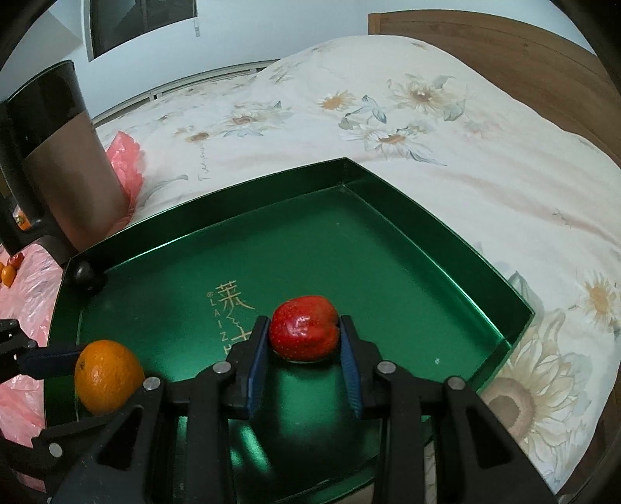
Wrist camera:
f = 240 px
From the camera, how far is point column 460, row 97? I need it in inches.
13.0 inches.
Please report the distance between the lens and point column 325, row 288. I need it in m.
0.158 metres.
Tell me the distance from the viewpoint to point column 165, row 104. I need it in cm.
76.7 centimetres.
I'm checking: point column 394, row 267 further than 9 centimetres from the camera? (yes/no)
Yes.
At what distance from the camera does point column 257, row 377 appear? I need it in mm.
82 millimetres.
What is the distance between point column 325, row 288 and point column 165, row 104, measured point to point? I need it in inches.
44.6 inches.
